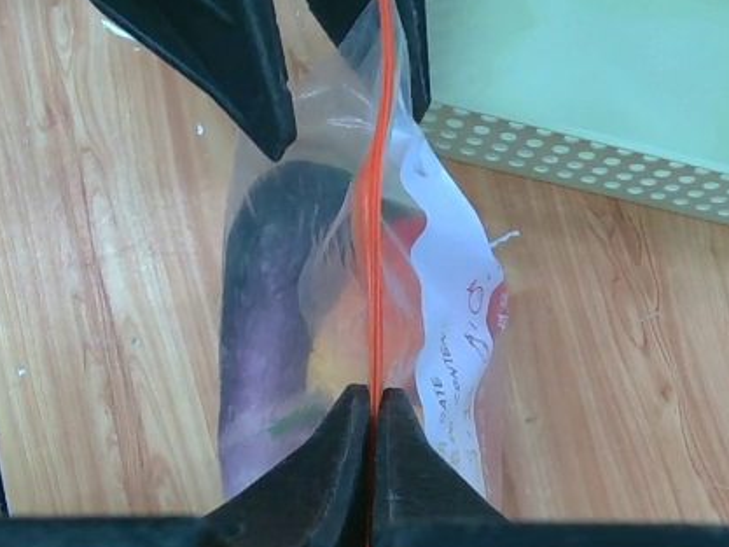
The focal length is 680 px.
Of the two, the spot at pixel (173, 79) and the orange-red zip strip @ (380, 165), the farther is the spot at pixel (173, 79).
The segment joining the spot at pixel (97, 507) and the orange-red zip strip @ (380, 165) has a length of 27.7 cm.
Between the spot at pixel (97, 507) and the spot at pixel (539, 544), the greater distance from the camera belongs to the spot at pixel (97, 507).
